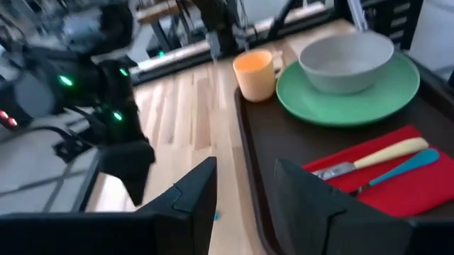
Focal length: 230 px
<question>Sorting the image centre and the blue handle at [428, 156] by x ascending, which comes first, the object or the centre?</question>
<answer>the centre</answer>
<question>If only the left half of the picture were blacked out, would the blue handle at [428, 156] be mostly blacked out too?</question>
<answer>no</answer>
